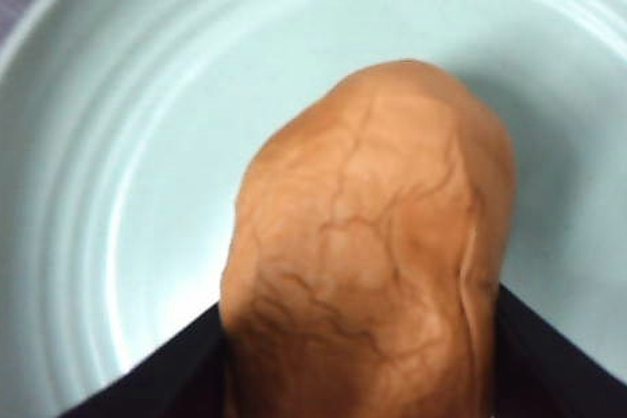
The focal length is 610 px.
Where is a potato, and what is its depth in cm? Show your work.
Pixel: (364, 266)
Opposite edges: (226, 262), (497, 291)
Apparent size = √((497 − 226)² + (291 − 262)²) = 273 px
Actual size ≈ 4.3 cm
Depth = focal length × actual size ÷ apparent size = 610 × 4.3 ÷ 273 = 9.6 cm
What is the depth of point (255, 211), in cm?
9.5
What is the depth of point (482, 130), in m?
0.10
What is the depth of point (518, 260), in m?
0.14
